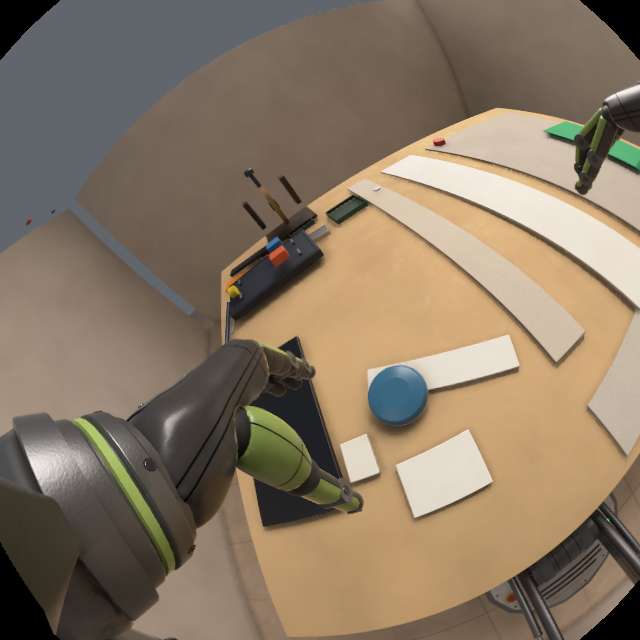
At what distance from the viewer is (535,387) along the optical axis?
26.4cm

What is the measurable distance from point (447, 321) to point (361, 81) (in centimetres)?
219.2

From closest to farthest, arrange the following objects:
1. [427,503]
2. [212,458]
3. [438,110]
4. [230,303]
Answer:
1. [212,458]
2. [427,503]
3. [230,303]
4. [438,110]

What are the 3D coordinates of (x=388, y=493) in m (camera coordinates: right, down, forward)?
(0.102, 0.257, 0.296)

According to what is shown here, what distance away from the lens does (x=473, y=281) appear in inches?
16.65

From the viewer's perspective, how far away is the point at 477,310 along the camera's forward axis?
388mm

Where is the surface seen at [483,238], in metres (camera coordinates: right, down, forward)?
(0.375, -0.187, 0.462)

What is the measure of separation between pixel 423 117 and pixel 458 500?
2.730 m

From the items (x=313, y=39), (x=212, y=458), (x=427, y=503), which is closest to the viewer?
(x=212, y=458)

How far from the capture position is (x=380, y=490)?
305 mm

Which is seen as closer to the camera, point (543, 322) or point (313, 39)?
point (543, 322)

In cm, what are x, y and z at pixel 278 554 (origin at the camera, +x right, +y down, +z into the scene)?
(-7.3, 41.4, 29.5)

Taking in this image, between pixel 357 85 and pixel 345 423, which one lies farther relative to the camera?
pixel 357 85

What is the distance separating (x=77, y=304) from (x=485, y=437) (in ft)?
6.416

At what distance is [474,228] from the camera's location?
1.612ft

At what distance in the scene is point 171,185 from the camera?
58.34 inches

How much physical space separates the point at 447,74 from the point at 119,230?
341.0cm

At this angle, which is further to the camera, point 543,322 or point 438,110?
point 438,110

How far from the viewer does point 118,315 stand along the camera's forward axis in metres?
1.372

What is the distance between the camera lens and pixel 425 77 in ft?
4.528

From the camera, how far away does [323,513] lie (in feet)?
1.016

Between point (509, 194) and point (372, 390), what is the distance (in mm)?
627

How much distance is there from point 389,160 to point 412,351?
96.7 cm
